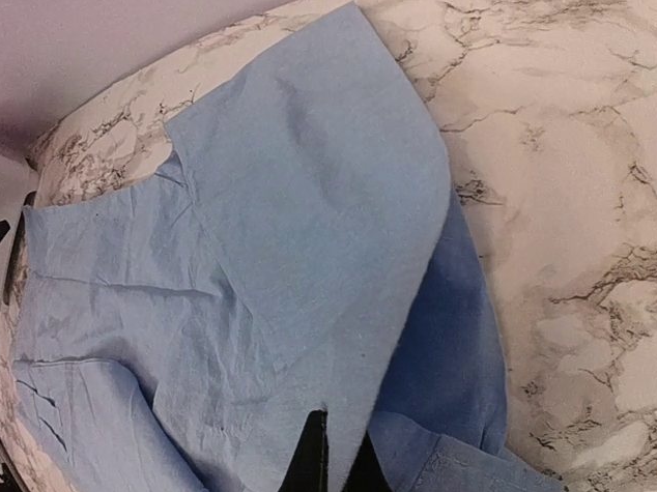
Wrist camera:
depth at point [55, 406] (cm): 31.8
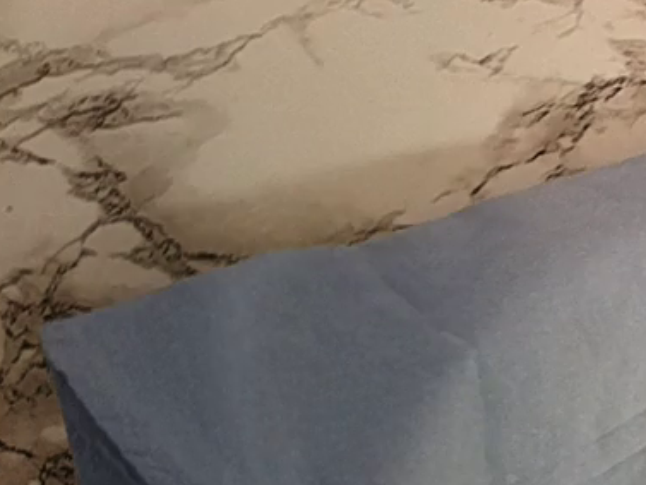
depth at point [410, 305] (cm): 15.2
